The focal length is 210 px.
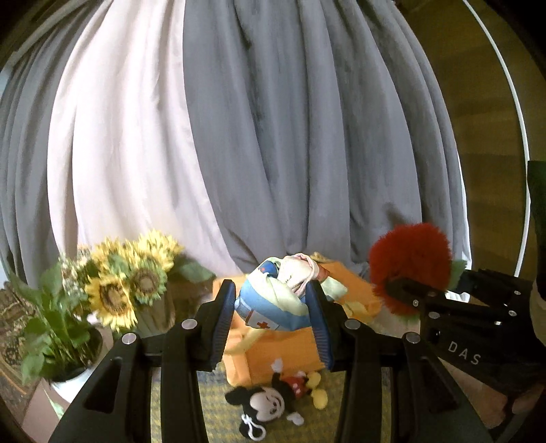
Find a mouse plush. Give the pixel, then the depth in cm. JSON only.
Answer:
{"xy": [270, 402], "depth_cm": 22.3}

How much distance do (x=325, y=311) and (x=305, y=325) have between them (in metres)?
0.03

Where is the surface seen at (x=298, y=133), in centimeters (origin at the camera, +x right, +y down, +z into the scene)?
(6.4, -22.4, 43.8)

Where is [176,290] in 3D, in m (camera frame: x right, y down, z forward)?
(-0.248, 0.157, 0.501)

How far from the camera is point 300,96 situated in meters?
0.42

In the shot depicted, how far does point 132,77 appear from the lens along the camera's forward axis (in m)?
0.33

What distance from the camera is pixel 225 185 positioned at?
447mm

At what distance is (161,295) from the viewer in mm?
348

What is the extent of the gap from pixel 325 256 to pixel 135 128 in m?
0.56

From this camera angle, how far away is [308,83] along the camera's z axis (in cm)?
39.2

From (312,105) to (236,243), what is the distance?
1.290 ft

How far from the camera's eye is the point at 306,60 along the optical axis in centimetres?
37.5

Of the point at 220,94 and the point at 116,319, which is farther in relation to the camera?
the point at 220,94

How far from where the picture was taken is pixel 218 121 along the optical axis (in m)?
0.40

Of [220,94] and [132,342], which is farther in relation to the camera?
[220,94]

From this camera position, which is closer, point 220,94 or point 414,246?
point 414,246

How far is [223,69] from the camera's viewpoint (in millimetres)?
348

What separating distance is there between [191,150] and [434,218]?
24.52 inches

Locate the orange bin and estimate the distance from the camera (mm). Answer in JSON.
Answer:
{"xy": [290, 344], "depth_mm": 298}

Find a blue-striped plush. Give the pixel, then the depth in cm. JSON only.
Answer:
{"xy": [273, 303], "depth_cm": 10.8}
